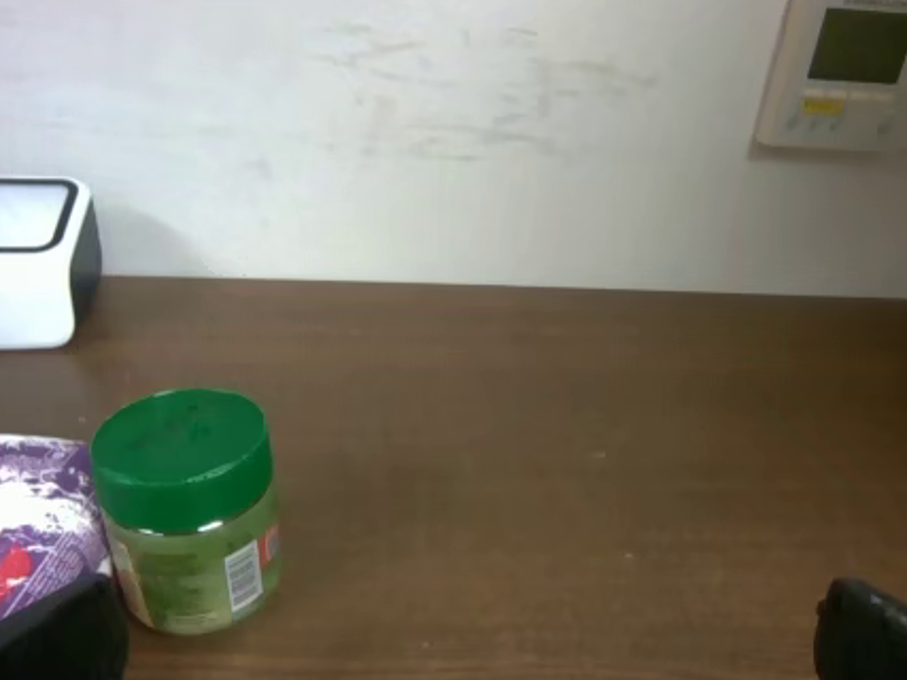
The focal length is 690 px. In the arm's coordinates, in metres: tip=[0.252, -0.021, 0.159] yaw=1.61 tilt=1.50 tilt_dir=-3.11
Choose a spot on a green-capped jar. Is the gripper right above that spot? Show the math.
Green-capped jar: at (183, 445)
Where the gripper would land: below the image
Error right in the image ≈ -0.103 m
Error up in the image ≈ 0.150 m
Image right, in the arm's axes = (cos(yaw), sin(yaw)) = (cos(1.61), sin(1.61)) = (-0.039, 0.999)
Image up, in the arm's axes = (-sin(yaw), cos(yaw)) = (-0.999, -0.039)
Move = error right × image right + error up × image up = -0.103 × (-0.039, 0.999) + 0.150 × (-0.999, -0.039) = (-0.146, -0.109) m
Goal = tip + move = (0.252, -0.021) + (-0.146, -0.109) = (0.106, -0.130) m
Distance to move = √((-0.146)² + (-0.109)²) = 0.182 m
Lined up (within 0.02 m)? 0.182 ≥ 0.02, so no
